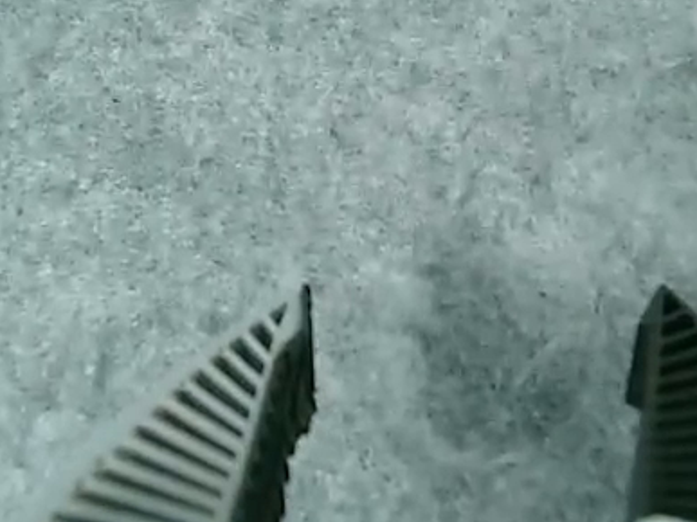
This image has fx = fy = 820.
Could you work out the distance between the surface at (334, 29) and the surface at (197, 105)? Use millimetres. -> Best guess: 32 mm.
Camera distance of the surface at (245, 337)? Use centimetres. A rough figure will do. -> Depth: 11 cm.
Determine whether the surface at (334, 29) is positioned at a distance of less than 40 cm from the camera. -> yes
